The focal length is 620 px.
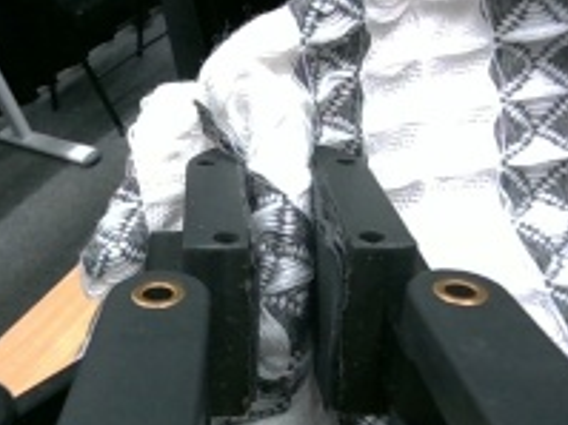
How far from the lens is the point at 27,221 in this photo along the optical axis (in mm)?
1698

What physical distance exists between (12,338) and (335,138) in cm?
42.7

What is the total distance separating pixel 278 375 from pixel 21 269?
5.272 ft

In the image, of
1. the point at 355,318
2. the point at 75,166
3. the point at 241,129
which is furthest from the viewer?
the point at 75,166

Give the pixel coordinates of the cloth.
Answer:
(538, 132)

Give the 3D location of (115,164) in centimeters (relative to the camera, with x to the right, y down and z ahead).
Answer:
(-51.0, -14.6, 183.4)

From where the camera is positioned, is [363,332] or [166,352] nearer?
[166,352]

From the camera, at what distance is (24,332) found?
1.521 feet

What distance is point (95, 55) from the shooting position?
8.011 ft

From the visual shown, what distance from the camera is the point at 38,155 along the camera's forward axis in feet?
6.46

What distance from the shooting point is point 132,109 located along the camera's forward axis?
2034 mm

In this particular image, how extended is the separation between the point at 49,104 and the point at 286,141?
233.7 centimetres

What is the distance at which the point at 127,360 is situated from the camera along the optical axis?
61 millimetres

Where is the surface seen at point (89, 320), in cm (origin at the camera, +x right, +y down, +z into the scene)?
(-14.8, 8.3, 46.0)

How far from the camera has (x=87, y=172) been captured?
182.9 centimetres

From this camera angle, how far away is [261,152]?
10.3 centimetres

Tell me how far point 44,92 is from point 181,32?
99.2cm

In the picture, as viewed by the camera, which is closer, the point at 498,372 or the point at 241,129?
the point at 498,372
